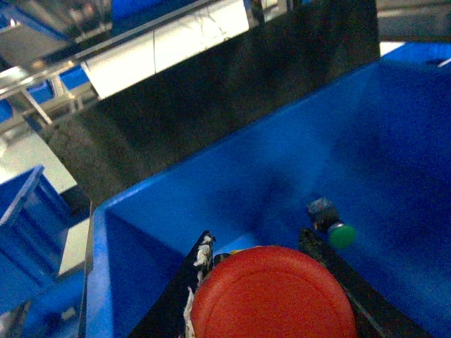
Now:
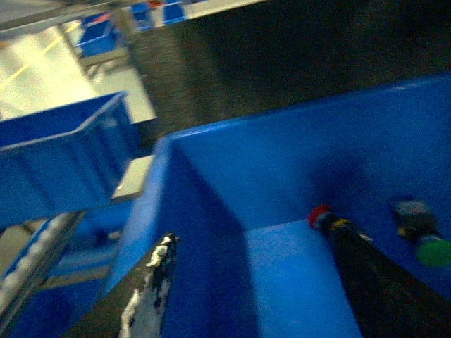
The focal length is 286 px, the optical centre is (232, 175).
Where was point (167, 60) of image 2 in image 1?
[82, 143]
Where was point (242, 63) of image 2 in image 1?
[149, 129]
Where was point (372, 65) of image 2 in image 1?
[253, 105]
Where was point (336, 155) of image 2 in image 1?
[249, 179]
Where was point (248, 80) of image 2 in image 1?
[158, 141]
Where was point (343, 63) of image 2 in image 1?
[230, 108]
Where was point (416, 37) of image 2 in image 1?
[277, 78]
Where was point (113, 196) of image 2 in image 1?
[58, 274]
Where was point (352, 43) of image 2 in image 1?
[232, 93]
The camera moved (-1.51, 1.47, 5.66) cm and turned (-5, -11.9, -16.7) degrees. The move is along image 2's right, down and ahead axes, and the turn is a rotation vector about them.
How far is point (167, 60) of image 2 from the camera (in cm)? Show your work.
Match in image 1: (82, 143)
Lens distortion: small
Corrected for the turn = (82, 143) rotated by (5, 11.9, 16.7) degrees = (166, 90)
Shift in y = 90 - 60 = 30 px
Pixels from centre = 90 - 175 = -85 px
Depth = (focal length * move down - pixels from centre * move ahead) / shift = (286 * 1.47 - (-85) * 5.66) / 30 = (420.42 - (-481.1)) / 30 = 901.52 / 30 = 30.1 cm
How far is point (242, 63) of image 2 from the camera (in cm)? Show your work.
Match in image 1: (149, 129)
Lens distortion: small
Corrected for the turn = (149, 129) rotated by (5, 11.9, 16.7) degrees = (229, 92)
Shift in y = 92 - 63 = 29 px
Pixels from centre = 92 - 175 = -83 px
Depth = (focal length * move down - pixels from centre * move ahead) / shift = (286 * 1.47 - (-83) * 5.66) / 29 = (420.42 - (-469.78)) / 29 = 890.2 / 29 = 30.7 cm
